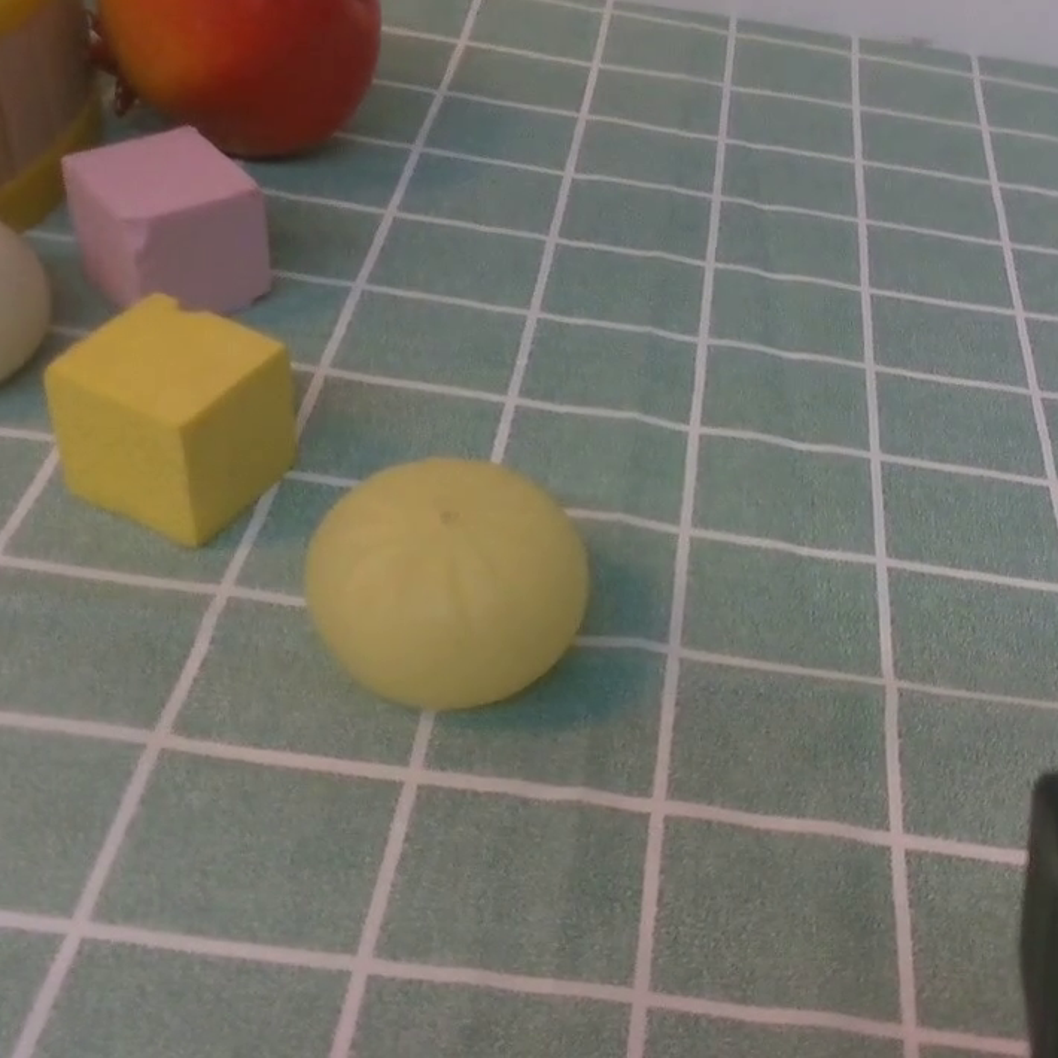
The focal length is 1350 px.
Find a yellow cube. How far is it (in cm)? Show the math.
Pixel: (173, 385)
Endpoints: (53, 362), (287, 470)
Apparent size = √((287 − 53)² + (470 − 362)²) = 258 px
Actual size ≈ 5.4 cm
Distance = focal length × actual size / apparent size = 1350 × 5.4 / 258 = 28.3 cm
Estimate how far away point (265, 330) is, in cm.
35.5
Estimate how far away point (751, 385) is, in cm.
36.9
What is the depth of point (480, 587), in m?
0.257
